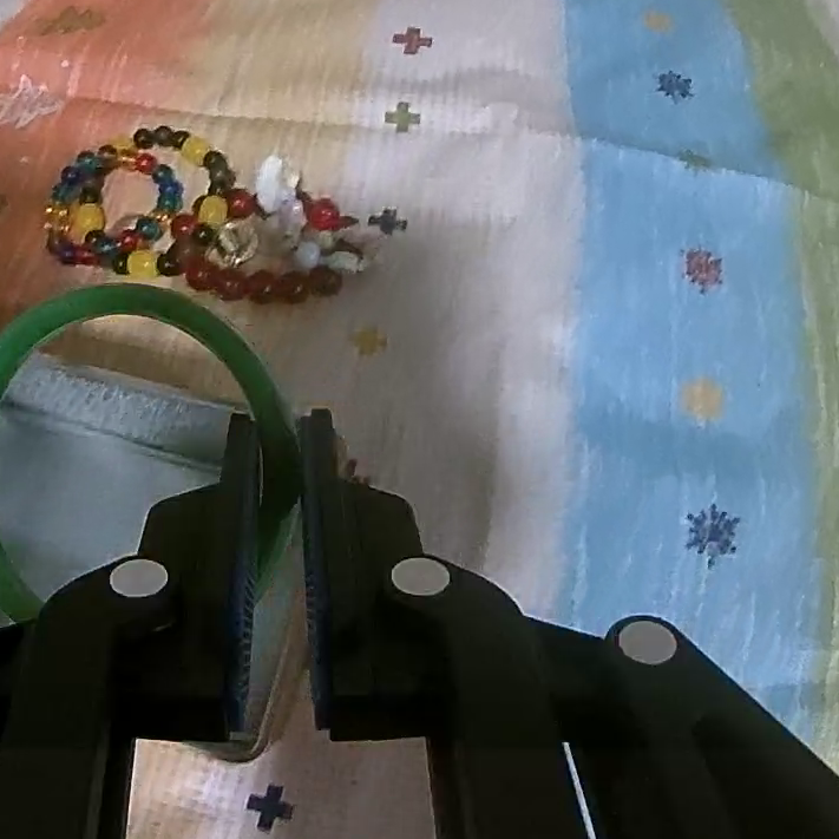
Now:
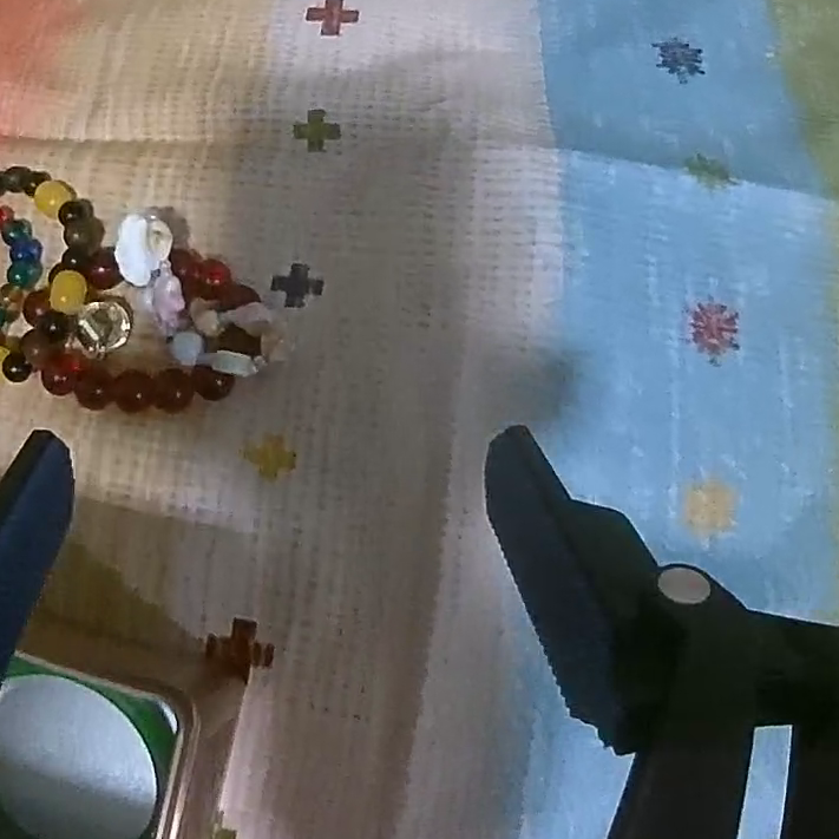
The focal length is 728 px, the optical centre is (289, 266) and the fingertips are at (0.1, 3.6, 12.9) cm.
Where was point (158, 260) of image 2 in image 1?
[287, 192]
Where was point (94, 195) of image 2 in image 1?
[229, 152]
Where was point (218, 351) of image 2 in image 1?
[334, 253]
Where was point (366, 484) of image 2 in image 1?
[442, 363]
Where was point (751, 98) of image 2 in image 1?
[731, 117]
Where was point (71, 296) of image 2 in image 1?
[217, 214]
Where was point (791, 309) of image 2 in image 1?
[762, 263]
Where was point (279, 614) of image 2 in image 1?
[374, 454]
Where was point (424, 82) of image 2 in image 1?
[482, 90]
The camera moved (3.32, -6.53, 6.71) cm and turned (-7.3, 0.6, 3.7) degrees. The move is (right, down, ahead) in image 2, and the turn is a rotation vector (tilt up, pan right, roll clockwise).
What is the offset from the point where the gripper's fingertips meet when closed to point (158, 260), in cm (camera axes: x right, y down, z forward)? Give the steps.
Match in image 1: (287, 192)
Lens distortion: small
Corrected for the turn = (287, 192) rotated by (7.3, -0.6, -3.7) degrees = (271, 97)
Shift in y = 97 - 260 = -163 px
Pixels from centre = 97 - 266 = -169 px
Depth = (focal length × move down - pixels from centre × move ahead) / shift = (728 × (-6.53) - (-169) × 6.71) / (-163) = (-4753.84 - (-1133.99)) / (-163) = -3619.85 / (-163) = 22.2 cm
Right of the camera = (x - centre x) × depth / focal length = (158 - 289) × 22.2 / 728 = -4.0 cm
Down from the camera = (y - centre y) × depth / focal length = (260 - 266) × 22.2 / 728 = -0.2 cm
From the fingertips = (right, down, depth) - fingertips = (-4.0, -0.2, 22.2) - (0.1, 3.6, 12.9) = (-4.1, -3.8, 9.3) cm
Would closing now pinch that exact spot? no
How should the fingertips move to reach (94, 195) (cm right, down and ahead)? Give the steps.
Match in image 1: (229, 152)
Lens distortion: small
Corrected for the turn = (229, 152) rotated by (7.3, -0.6, -3.7) degrees = (209, 59)
Shift in y = 59 - 195 = -136 px
Pixels from centre = 59 - 266 = -207 px
Depth = (focal length × move down - pixels from centre × move ahead) / shift = (728 × (-6.53) - (-207) × 6.71) / (-136) = (-4753.84 - (-1388.97)) / (-136) = -3364.87 / (-136) = 24.7 cm
Right of the camera ≈ -6.8 cm
Down from the camera ≈ -2.5 cm
From the fingertips = (right, down, depth) - fingertips = (-6.8, -2.5, 24.7) - (0.1, 3.6, 12.9) = (-6.9, -6.1, 11.8) cm
Would closing now pinch that exact spot? no
